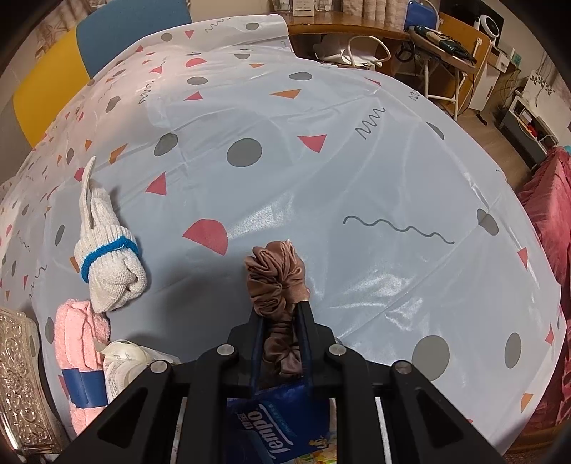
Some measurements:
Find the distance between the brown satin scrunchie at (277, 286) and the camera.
~4.3 inches

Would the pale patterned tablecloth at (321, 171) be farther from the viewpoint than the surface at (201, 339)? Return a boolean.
true

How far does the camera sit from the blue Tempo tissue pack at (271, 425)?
~3.1 inches

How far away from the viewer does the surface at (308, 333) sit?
~3.3 inches

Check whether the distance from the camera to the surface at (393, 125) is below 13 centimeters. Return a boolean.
false

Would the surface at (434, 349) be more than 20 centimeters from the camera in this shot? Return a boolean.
false

